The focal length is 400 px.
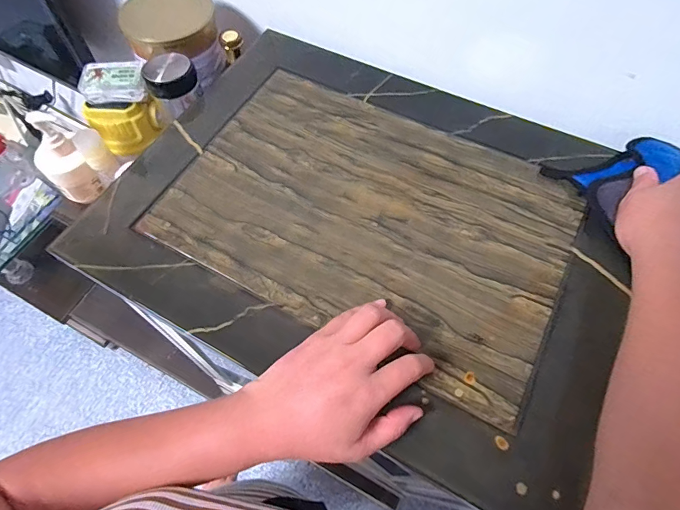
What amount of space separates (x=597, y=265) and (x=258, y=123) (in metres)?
0.411

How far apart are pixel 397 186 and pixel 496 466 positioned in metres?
0.292

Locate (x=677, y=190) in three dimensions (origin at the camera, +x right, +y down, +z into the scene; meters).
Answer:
(0.326, -0.062, 0.410)

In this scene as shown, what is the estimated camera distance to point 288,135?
498 mm

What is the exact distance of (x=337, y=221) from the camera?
44.2 centimetres

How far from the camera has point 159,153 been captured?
1.534 feet

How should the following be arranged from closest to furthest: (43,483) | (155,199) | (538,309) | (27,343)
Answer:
(43,483) < (538,309) < (155,199) < (27,343)

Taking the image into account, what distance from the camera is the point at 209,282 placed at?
39.8cm

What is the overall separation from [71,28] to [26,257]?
784mm

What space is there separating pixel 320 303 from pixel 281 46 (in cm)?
38.8

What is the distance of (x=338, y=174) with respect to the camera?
18.54 inches

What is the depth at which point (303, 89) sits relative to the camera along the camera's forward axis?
0.536m

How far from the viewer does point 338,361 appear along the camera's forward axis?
31.8 cm

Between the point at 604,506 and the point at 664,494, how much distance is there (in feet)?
0.126

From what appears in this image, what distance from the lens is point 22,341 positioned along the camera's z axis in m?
1.452

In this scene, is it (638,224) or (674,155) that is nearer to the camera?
(638,224)

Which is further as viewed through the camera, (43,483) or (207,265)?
(207,265)

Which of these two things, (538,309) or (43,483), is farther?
(538,309)

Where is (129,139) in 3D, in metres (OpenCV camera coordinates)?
(-0.308, -0.168, 0.575)

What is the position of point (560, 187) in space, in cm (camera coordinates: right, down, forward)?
(24.7, -7.5, 46.8)

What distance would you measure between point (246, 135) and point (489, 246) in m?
0.314

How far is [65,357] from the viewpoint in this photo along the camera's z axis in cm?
143.0

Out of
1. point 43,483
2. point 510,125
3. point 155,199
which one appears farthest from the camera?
point 510,125
